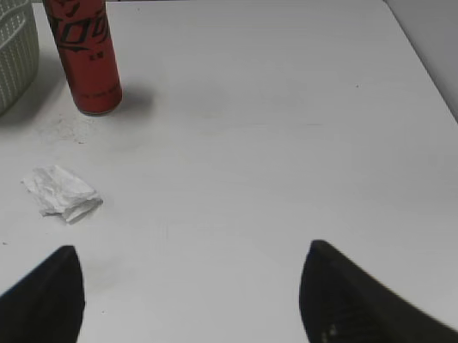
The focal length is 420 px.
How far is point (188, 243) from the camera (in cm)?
35.5
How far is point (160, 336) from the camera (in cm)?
30.7
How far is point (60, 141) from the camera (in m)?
0.434
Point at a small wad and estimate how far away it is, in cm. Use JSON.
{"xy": [61, 193], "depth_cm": 37.9}
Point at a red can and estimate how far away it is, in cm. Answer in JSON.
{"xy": [86, 56], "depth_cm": 40.2}
